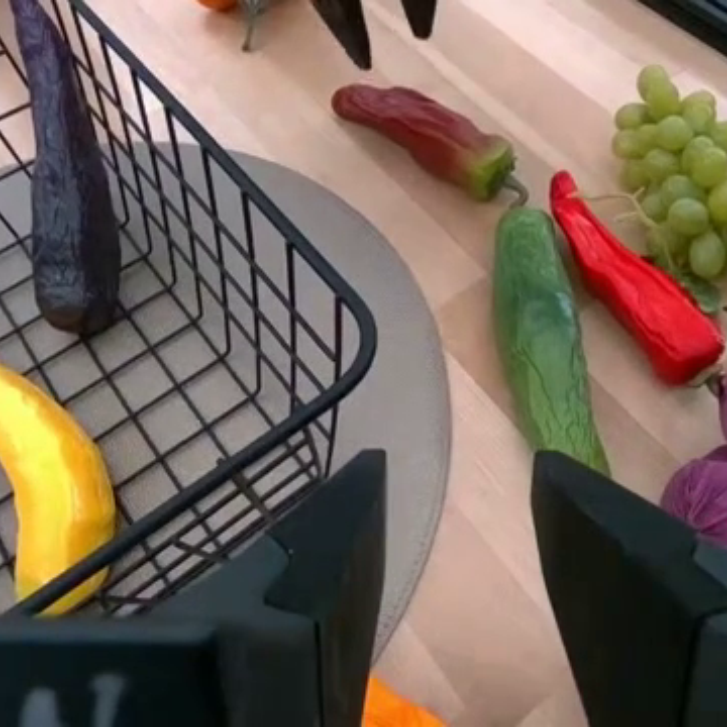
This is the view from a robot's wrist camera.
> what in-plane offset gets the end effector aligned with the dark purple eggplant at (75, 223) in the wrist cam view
16.9 centimetres to the left, 0.9 centimetres up
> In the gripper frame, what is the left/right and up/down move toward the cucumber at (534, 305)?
4.7 centimetres to the right, 2.7 centimetres down
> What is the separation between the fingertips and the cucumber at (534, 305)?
20.7 centimetres
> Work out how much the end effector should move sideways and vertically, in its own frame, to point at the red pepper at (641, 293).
10.1 centimetres to the right, 2.4 centimetres down
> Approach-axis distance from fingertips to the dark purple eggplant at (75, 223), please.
21.5 centimetres
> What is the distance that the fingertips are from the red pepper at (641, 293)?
23.5 centimetres
